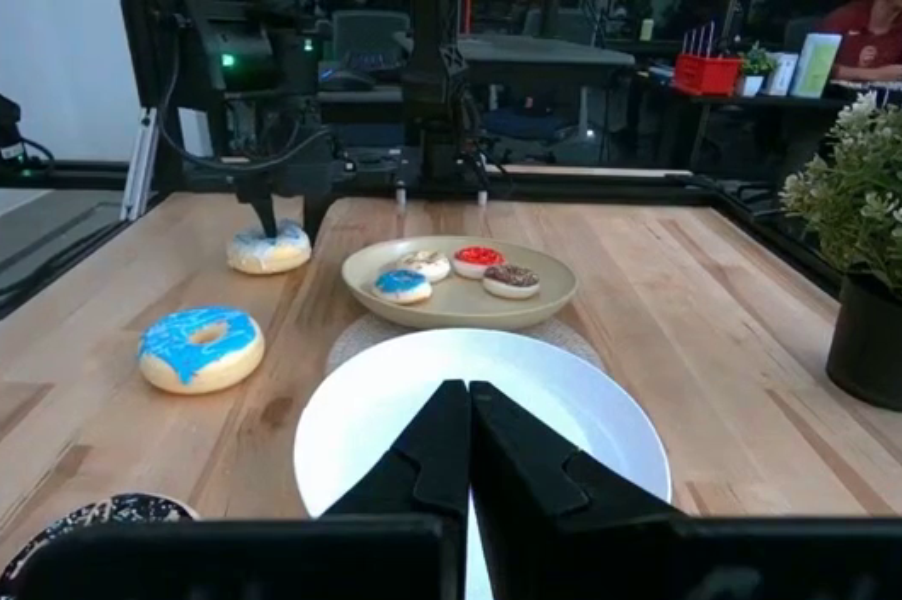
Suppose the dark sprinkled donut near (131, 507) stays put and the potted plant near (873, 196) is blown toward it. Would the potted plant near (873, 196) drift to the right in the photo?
no
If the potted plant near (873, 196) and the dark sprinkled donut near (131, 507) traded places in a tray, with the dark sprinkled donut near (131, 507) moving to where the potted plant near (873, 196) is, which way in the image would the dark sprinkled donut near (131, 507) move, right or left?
right
